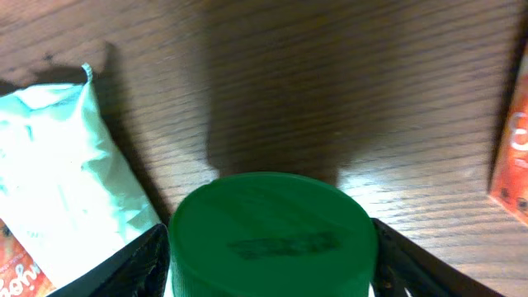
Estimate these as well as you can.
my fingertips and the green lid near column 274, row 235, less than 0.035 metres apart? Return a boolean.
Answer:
True
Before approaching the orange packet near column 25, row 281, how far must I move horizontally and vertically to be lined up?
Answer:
It needs 0.120 metres to the left and 0.047 metres down.
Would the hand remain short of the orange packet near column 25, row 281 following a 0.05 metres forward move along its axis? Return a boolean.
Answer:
False
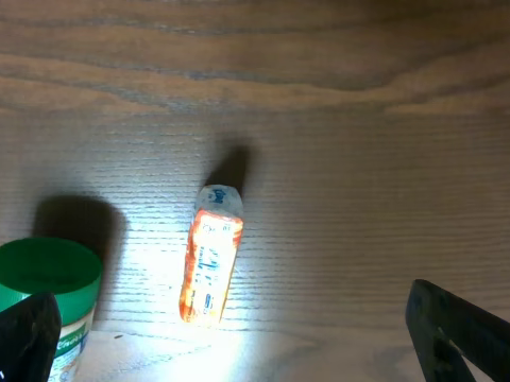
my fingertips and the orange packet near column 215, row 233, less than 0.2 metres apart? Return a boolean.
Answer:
True
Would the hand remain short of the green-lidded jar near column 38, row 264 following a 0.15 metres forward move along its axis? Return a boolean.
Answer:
False
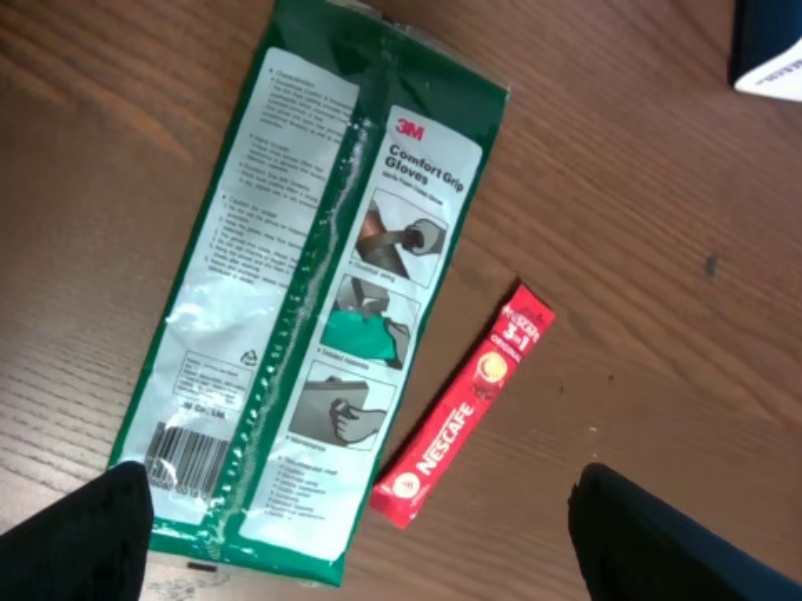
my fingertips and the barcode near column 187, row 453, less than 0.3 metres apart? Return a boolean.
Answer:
True
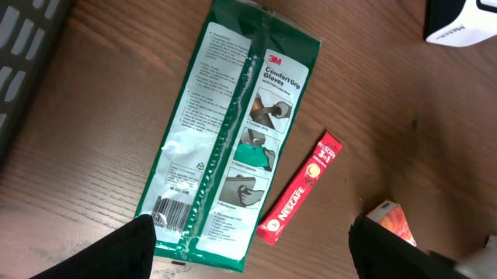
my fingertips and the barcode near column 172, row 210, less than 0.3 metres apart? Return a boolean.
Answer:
True
